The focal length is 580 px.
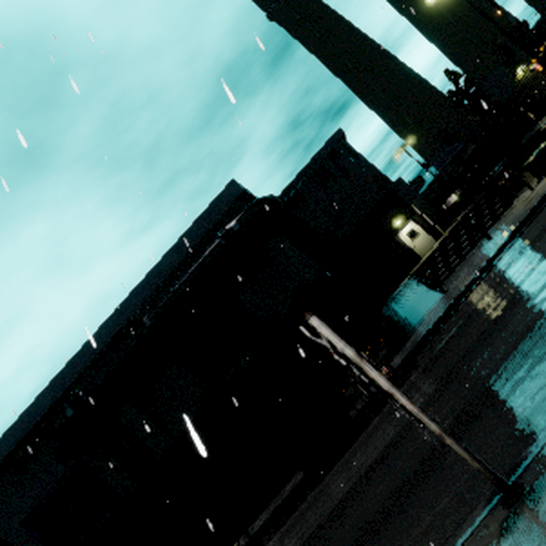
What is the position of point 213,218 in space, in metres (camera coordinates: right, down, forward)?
(-2.41, -2.49, 26.79)

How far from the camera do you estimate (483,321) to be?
49.5 feet

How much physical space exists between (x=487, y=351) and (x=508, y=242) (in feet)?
32.3

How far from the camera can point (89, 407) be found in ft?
88.4

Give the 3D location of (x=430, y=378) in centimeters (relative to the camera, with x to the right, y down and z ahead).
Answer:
(450, 293, 1586)

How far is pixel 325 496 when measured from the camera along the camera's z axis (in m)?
17.0

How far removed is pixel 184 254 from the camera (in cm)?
2699

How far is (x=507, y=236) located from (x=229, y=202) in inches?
483

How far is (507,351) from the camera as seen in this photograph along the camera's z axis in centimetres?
1101

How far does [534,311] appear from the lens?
11.3 m

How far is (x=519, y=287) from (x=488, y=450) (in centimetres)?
721

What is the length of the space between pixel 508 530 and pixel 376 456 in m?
9.58

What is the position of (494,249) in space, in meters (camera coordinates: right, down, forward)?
(8.91, -0.95, 21.98)

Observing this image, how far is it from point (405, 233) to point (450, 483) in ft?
106

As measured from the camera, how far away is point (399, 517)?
9.60 metres

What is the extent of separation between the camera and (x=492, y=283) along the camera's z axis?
18217mm

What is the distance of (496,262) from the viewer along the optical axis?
20554 mm
